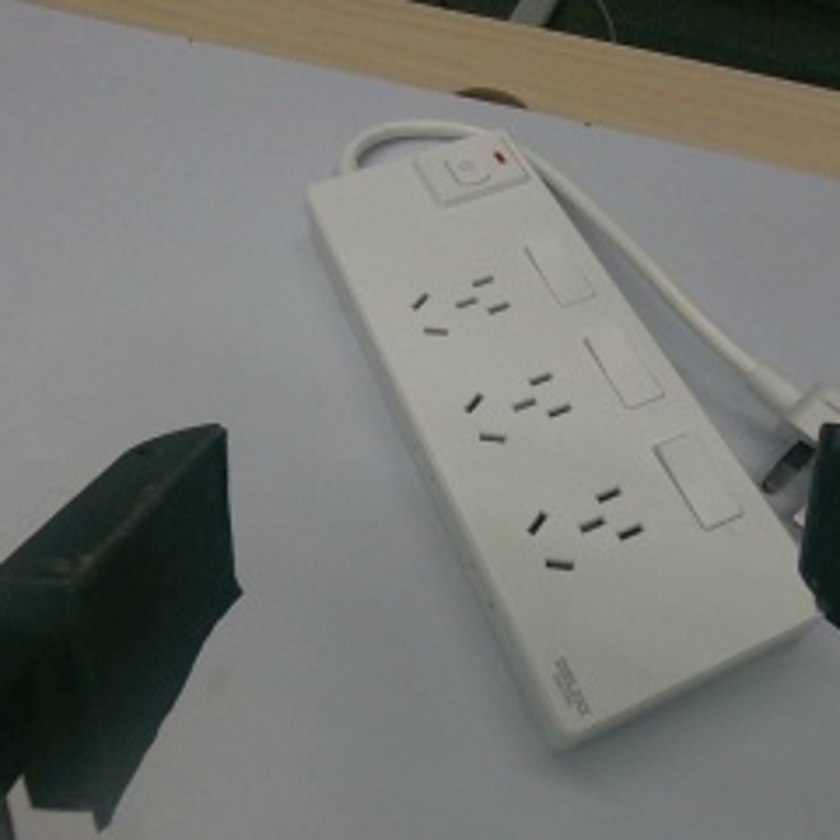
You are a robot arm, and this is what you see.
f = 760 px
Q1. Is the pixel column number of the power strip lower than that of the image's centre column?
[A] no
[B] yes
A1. A

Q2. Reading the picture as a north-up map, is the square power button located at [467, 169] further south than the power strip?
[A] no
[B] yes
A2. A

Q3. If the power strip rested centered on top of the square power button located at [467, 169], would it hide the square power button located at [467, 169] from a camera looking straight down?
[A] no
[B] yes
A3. B

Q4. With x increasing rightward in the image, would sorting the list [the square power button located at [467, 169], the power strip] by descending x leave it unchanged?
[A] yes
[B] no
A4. B

